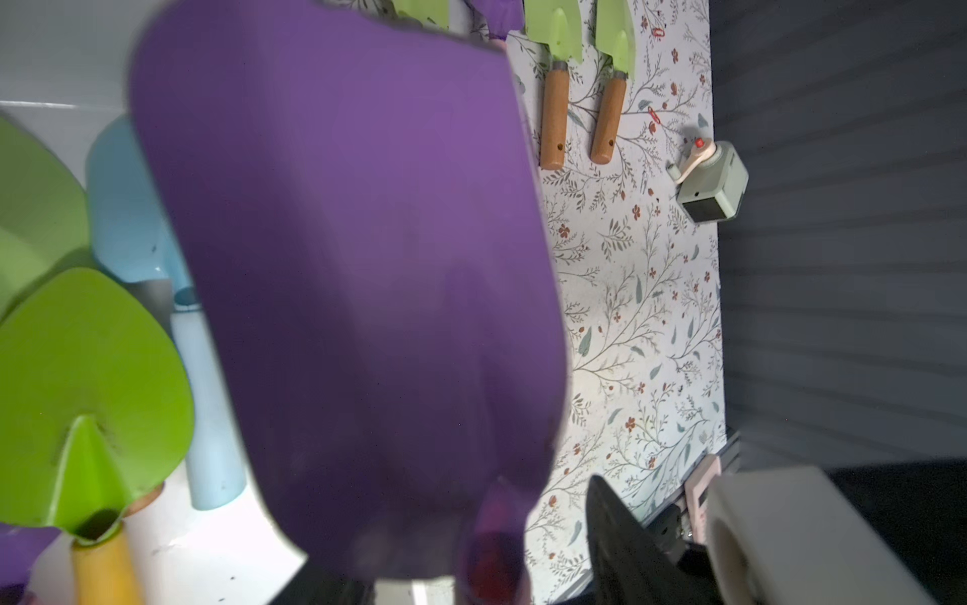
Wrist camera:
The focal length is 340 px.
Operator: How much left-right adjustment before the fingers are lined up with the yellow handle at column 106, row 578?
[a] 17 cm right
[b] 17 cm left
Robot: [b] 17 cm left
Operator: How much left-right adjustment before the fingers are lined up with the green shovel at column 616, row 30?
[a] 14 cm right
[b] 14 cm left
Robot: [a] 14 cm right
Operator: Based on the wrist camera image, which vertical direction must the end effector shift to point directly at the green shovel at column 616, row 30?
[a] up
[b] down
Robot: [a] up
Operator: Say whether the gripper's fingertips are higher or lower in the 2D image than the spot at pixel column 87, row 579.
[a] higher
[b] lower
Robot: [a] higher
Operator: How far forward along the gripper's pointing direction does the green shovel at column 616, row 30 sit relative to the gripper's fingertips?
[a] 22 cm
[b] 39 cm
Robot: [b] 39 cm
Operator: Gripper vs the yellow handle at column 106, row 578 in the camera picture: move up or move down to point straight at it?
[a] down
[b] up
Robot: [a] down
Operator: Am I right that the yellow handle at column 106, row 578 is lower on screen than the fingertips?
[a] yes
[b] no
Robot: [a] yes
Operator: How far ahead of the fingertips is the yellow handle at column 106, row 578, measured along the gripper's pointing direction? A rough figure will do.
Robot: 2 cm.
